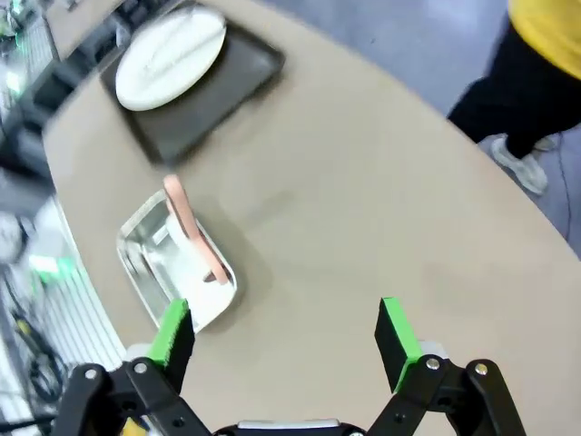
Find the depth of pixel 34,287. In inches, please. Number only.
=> 25
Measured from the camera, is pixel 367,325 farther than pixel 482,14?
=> No
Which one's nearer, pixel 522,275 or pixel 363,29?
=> pixel 522,275
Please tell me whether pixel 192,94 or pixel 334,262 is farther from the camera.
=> pixel 192,94
